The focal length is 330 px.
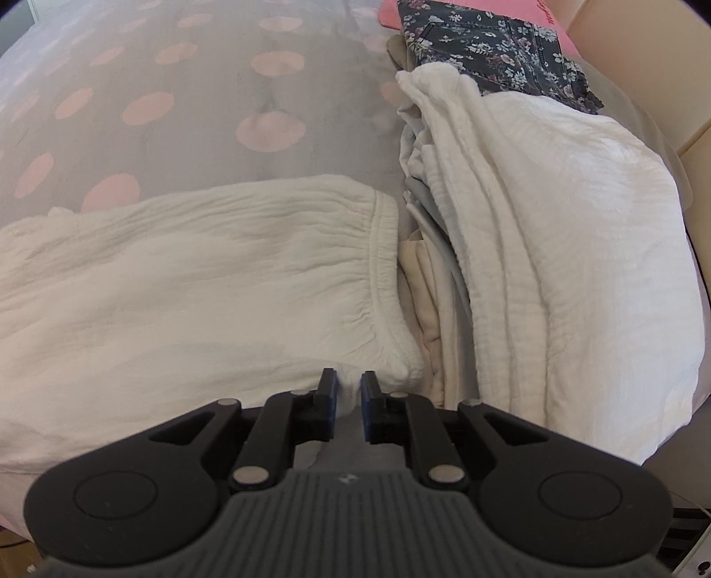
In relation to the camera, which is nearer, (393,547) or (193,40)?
(393,547)

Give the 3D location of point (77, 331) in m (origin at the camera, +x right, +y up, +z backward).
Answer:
(-0.220, -0.024, -0.197)

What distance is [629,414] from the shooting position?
14.3 centimetres

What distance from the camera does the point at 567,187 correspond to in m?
0.172

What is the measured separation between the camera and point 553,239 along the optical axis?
6.04 inches

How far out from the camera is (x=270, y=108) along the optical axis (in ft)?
1.068

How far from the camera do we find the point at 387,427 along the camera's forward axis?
0.094 meters

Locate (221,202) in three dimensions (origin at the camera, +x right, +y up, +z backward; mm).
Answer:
(-100, 75, -234)

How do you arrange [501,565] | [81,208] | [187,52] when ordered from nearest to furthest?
[501,565] < [81,208] < [187,52]

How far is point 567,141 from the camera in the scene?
198 mm

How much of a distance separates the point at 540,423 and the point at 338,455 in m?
0.140

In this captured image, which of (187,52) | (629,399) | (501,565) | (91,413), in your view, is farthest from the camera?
(187,52)

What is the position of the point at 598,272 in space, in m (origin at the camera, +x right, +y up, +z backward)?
(0.142, 0.016, -0.154)

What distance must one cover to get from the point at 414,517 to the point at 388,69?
0.500 metres

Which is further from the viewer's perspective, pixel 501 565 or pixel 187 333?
pixel 187 333

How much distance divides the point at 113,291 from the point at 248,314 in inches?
4.67

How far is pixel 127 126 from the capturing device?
0.964 ft

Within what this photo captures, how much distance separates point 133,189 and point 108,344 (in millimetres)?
162

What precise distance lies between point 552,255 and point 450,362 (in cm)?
10.1

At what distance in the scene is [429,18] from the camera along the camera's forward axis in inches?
11.91

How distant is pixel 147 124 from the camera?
0.977 feet

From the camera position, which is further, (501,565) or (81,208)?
(81,208)

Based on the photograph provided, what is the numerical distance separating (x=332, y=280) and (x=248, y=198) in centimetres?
9.0
